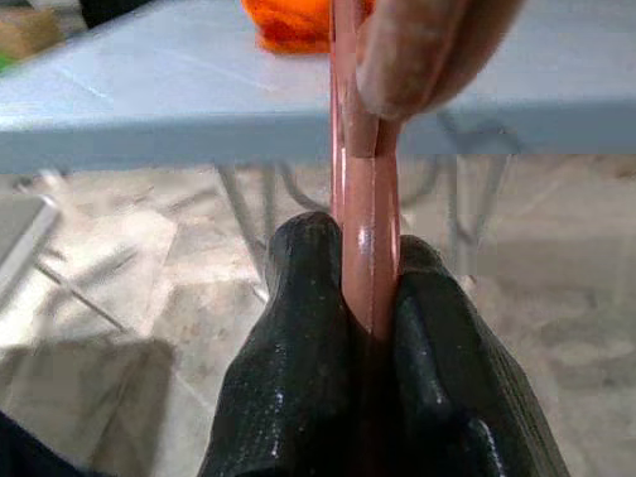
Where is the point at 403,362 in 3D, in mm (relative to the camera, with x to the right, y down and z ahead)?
(11, 16, 64)

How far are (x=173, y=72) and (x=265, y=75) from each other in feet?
0.302

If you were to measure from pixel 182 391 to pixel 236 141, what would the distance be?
2.872 feet

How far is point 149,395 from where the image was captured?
1111 mm

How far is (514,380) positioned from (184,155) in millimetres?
352

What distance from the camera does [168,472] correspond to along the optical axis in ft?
3.117

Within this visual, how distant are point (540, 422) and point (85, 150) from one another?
38.9cm

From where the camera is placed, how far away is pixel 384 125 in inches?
2.85

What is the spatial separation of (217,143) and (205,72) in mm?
118

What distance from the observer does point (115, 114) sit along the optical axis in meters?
0.374

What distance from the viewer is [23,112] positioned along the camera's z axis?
1.276 feet

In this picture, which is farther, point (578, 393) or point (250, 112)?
point (578, 393)

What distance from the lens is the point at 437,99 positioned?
6.8cm

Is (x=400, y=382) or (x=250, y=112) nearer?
(x=400, y=382)

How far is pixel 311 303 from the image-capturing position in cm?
6.7

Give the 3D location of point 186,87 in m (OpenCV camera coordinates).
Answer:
(-0.108, -0.123, 0.423)

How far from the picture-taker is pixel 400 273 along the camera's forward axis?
0.250 feet

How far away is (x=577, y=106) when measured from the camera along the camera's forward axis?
362 millimetres

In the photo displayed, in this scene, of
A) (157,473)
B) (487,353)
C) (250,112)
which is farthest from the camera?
(157,473)

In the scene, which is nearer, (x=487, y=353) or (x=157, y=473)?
(x=487, y=353)

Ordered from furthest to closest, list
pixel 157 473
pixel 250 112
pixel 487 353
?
1. pixel 157 473
2. pixel 250 112
3. pixel 487 353

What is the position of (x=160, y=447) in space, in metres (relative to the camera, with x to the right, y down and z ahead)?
(-0.307, 0.409, 0.997)

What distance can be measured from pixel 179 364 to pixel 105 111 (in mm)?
904
